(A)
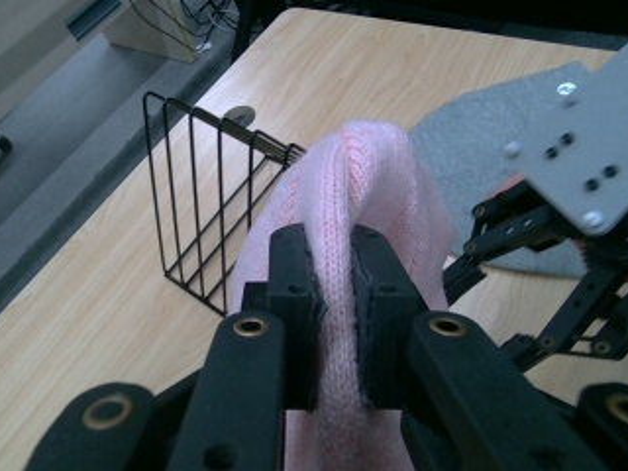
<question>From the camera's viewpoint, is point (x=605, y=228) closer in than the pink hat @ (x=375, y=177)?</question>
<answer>nope</answer>
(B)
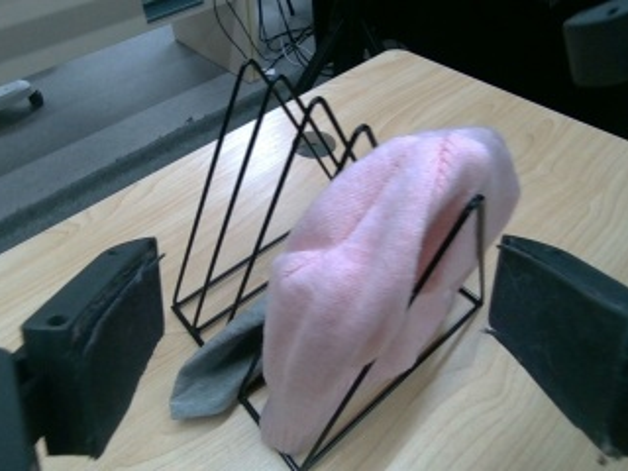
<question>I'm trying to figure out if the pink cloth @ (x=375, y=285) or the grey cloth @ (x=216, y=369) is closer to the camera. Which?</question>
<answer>The closer one is the pink cloth.</answer>
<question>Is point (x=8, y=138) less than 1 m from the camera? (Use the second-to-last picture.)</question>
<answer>nope</answer>
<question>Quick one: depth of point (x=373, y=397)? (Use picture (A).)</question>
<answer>Depth: 0.084 m.</answer>
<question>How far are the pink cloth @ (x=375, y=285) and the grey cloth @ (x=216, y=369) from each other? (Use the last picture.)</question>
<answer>It's about 0.177 m.</answer>
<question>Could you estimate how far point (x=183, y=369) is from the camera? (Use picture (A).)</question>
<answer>Close to 0.394 m.</answer>
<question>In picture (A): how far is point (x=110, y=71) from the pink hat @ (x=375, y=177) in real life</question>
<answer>Roughly 2.013 m.</answer>
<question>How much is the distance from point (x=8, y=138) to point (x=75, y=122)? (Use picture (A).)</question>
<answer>Approximately 0.314 m.</answer>
